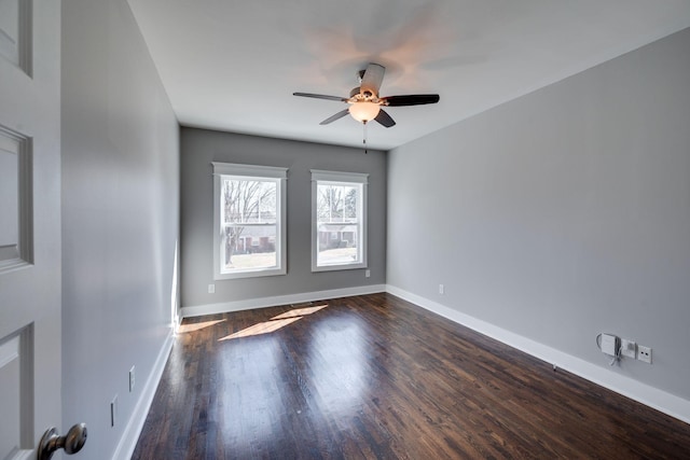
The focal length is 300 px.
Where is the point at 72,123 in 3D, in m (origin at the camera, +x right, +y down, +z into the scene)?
(-1.04, -0.41, 1.13)

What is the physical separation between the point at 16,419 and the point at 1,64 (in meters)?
0.61

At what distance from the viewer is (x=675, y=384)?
81.8 inches

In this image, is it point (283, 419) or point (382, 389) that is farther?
point (382, 389)

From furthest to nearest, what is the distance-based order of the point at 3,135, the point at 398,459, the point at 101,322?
the point at 398,459 → the point at 101,322 → the point at 3,135

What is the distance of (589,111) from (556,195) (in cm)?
75

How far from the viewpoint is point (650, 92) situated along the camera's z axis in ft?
7.22

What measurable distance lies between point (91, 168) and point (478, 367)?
10.4 feet

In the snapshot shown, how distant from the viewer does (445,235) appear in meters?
4.13

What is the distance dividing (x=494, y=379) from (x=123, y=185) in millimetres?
3109

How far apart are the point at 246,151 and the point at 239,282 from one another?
196 centimetres

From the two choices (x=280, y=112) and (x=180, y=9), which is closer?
(x=180, y=9)

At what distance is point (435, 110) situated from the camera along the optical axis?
348cm

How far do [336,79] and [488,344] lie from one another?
317 cm

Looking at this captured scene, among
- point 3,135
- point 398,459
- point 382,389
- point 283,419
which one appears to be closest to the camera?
point 3,135

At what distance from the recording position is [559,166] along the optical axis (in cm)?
278

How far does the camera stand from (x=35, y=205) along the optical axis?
1.89 feet

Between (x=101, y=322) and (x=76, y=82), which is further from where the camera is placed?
(x=101, y=322)

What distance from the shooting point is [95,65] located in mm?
1331

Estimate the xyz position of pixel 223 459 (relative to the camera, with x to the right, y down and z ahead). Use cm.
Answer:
(-70, 132, 170)

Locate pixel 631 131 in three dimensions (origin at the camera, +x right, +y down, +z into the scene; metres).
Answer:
(2.23, -0.76, 2.31)

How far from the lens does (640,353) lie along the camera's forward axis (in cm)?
224

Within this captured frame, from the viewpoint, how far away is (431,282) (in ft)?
14.4
